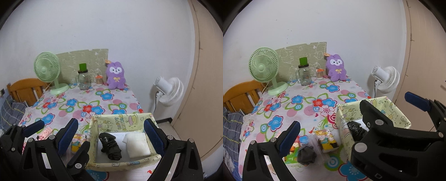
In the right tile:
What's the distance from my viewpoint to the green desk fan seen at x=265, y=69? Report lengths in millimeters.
Estimated at 333 millimeters.

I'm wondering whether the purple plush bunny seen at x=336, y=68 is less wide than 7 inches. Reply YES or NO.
YES

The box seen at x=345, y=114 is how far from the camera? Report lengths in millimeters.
It's roughly 271 millimeters from the lens.

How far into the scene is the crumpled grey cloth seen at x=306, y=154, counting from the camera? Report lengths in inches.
Somewhere near 6.7 inches.

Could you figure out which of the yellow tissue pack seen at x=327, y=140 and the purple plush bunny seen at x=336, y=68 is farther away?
the purple plush bunny

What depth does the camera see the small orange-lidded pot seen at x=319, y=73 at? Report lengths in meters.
I'd estimate 0.609 meters.

